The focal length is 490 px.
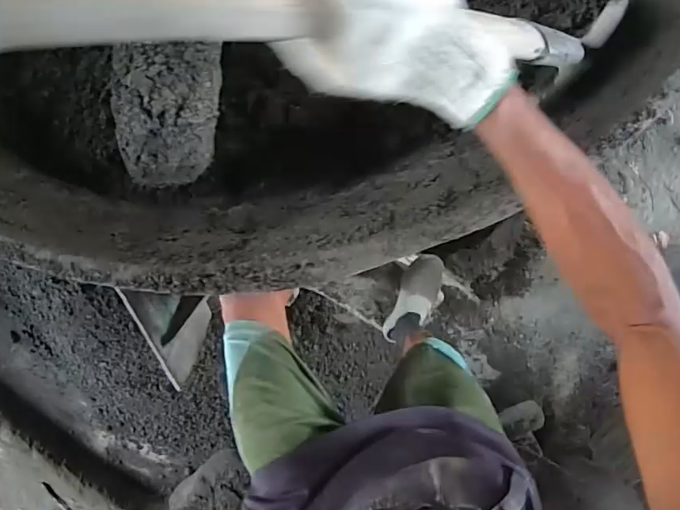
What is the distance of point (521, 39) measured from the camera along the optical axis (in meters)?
0.374

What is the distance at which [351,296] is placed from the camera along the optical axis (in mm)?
1270

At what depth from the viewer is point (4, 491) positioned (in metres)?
1.603

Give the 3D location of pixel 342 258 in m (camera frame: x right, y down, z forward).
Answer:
(0.002, 0.004, 0.474)

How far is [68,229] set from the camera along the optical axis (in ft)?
1.647

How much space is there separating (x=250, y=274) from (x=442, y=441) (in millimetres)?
276

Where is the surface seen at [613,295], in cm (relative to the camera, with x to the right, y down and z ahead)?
(18.5, 3.2, 29.5)

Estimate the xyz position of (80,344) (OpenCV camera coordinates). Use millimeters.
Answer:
(-782, 284, 1303)

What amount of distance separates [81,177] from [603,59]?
0.768m

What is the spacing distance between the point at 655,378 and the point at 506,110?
7.43 inches

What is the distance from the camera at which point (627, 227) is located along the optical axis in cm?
27.8

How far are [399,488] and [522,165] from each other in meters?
0.330

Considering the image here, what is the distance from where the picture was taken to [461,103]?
264 millimetres

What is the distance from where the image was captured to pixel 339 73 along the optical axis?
0.266 m

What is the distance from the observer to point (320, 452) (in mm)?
544

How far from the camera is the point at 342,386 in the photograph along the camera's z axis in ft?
5.417
